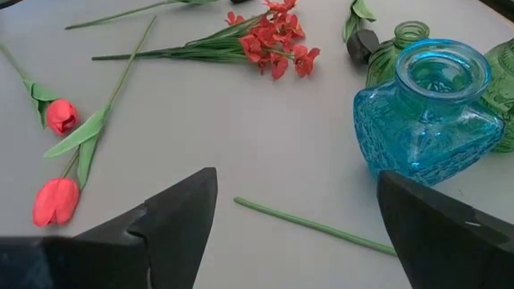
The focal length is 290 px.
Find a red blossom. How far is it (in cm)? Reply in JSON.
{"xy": [304, 57], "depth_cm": 32.7}
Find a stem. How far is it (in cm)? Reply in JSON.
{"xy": [344, 235], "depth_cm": 23.7}
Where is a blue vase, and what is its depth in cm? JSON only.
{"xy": [427, 129], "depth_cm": 16.4}
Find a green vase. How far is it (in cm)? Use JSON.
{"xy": [411, 30], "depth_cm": 24.0}
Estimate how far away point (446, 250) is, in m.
0.071
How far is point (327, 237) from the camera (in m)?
0.239
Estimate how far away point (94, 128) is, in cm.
33.7
